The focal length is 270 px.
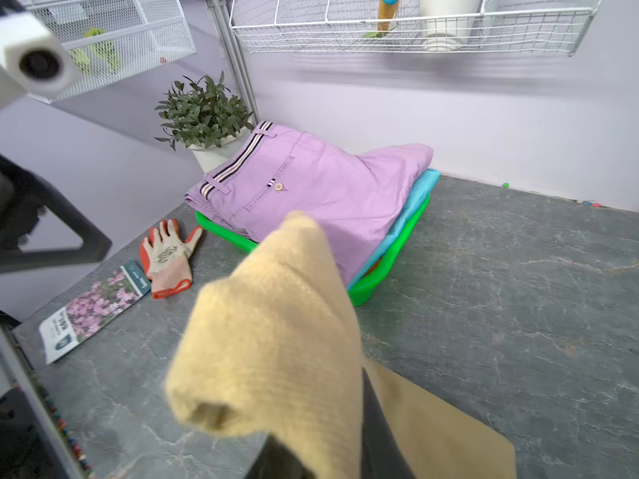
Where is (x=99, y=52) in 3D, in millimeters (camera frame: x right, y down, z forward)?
(-343, -272, 418)

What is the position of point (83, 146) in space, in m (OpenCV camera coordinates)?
(-0.476, -0.175, 0.545)

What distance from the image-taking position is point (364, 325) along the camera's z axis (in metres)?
0.399

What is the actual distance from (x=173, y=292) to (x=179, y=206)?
0.272m

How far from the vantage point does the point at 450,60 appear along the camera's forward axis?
0.491 m

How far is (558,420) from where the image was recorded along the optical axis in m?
0.292

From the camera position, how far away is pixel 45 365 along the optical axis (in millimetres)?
427

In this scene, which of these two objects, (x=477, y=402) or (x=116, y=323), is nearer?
(x=477, y=402)

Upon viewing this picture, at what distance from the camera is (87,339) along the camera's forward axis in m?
0.449

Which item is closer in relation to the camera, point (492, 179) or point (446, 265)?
point (446, 265)

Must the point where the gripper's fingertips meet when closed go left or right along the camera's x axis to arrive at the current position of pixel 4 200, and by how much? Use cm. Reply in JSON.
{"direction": "left", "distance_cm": 19.2}

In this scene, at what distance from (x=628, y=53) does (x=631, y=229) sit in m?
0.265

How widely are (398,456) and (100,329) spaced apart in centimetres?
56.6

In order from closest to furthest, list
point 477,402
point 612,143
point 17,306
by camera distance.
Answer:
1. point 477,402
2. point 612,143
3. point 17,306

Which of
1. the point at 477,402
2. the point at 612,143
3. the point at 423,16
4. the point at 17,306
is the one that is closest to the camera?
the point at 477,402

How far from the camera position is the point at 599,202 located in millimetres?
477

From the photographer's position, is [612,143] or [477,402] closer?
[477,402]

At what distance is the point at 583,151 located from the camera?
449 mm

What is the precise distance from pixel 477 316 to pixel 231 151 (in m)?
0.543

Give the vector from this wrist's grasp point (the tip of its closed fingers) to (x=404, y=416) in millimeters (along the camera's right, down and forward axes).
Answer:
(93, 134, 203)

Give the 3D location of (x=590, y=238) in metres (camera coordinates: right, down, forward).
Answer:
(0.465, -0.002, 0.452)

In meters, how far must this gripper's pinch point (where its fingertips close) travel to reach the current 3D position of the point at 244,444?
0.296

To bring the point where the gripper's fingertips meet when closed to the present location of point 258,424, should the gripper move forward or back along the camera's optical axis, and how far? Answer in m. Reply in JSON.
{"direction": "back", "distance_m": 0.034}

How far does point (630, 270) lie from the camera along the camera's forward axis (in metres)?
0.402

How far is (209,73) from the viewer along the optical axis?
2.334ft

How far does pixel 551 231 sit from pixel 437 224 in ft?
0.623

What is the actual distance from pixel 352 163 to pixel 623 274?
0.439 m
